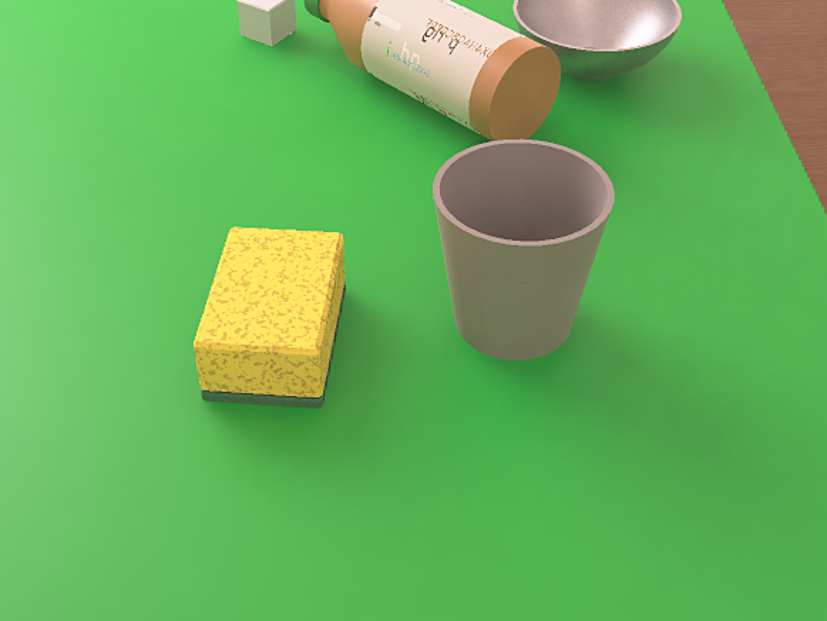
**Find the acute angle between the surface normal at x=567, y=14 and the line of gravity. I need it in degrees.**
Around 47 deg.

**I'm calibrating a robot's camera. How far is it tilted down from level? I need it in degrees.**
Around 41 deg.

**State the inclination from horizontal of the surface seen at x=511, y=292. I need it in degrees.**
Around 81 deg.

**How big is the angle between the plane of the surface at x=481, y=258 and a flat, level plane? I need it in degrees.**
Around 81 deg.

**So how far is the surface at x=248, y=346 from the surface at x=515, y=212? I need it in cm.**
Around 14.9 centimeters.

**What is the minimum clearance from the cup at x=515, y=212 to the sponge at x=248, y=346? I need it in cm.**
Around 5.0 centimeters.

